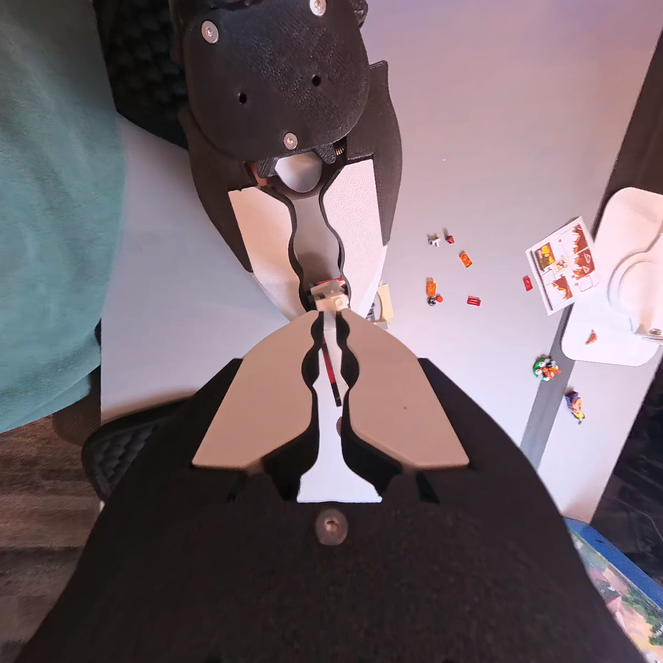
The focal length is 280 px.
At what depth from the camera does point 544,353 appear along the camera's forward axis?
1.276 ft

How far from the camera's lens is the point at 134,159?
266 millimetres

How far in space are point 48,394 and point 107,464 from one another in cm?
10.6

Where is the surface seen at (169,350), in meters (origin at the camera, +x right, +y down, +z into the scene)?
(-0.181, 0.021, 0.312)

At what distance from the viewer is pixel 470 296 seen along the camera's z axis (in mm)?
352

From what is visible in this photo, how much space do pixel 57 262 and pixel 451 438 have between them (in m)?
0.302

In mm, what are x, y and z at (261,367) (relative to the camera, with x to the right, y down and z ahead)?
(-23, 12, 92)

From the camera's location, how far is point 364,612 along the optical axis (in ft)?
0.133

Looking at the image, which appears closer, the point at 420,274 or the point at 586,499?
the point at 420,274

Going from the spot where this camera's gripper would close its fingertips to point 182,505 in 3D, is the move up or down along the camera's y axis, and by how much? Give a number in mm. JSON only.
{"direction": "down", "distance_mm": 43}

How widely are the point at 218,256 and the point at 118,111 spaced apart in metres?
0.145

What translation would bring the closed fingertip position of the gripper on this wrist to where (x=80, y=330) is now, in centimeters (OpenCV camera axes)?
(-24.3, 0.8, 12.6)

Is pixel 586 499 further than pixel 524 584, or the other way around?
pixel 586 499

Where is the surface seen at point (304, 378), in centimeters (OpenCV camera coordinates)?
(-0.9, 1.5, 8.8)

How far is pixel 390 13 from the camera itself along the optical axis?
0.271m

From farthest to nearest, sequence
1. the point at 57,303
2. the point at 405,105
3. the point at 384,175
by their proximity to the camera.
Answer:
the point at 405,105 > the point at 57,303 > the point at 384,175

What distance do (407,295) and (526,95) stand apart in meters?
0.251

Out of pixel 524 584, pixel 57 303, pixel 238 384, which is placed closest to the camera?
pixel 524 584

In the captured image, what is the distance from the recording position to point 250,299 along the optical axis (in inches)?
12.29

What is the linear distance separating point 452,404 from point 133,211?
33.3 centimetres

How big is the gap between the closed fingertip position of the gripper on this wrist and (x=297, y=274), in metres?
0.031

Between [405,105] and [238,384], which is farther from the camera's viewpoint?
[405,105]

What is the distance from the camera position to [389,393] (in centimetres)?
8.2

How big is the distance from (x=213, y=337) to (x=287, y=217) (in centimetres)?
21.9

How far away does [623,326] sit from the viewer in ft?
1.289

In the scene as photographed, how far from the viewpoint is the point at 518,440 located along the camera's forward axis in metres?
0.418

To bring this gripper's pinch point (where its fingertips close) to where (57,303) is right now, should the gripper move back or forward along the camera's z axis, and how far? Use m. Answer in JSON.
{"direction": "forward", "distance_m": 0.091}
